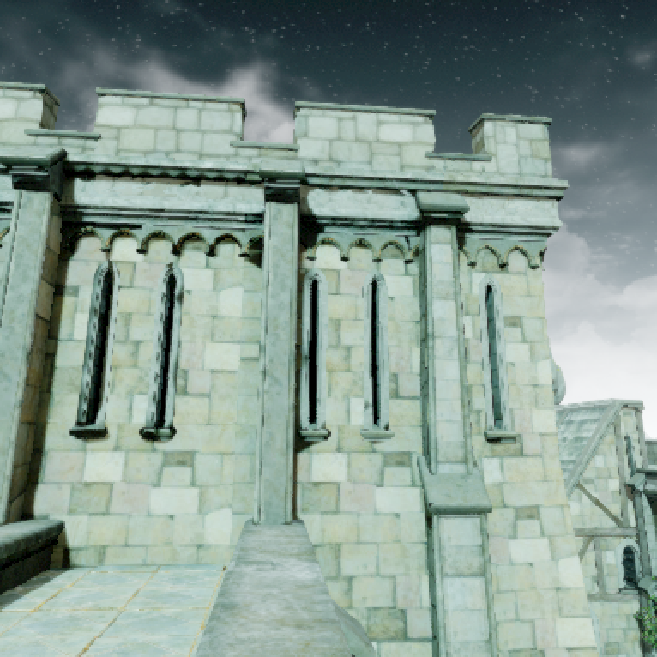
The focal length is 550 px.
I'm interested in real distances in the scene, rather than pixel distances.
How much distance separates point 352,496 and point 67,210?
612cm

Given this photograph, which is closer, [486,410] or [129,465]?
[129,465]

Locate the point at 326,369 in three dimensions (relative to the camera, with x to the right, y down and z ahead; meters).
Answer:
(-0.02, 0.60, 8.50)

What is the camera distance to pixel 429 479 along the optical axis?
7930 millimetres

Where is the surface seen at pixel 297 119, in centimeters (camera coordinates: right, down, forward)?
(-52, -355, 905)

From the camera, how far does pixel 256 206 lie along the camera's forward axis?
28.3ft

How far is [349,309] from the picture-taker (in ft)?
28.6

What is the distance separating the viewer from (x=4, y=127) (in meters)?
8.52

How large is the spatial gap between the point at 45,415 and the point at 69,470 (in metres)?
0.86

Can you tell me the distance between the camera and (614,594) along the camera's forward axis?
26.1 m

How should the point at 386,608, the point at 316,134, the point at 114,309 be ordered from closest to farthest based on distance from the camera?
1. the point at 386,608
2. the point at 114,309
3. the point at 316,134

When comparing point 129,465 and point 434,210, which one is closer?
point 129,465

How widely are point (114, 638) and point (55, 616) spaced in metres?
1.00

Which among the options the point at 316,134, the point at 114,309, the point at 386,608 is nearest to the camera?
the point at 386,608

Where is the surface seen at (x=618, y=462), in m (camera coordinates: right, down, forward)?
(14.27, 6.47, 27.29)

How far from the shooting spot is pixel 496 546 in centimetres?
814

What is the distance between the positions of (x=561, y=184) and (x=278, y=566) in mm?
7495

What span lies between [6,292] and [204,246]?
2.85 m

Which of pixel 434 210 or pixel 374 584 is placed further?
pixel 434 210

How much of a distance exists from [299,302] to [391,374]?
6.02ft

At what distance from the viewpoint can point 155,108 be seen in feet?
28.9

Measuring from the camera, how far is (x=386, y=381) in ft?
27.9

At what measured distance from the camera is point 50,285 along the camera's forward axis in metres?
8.20
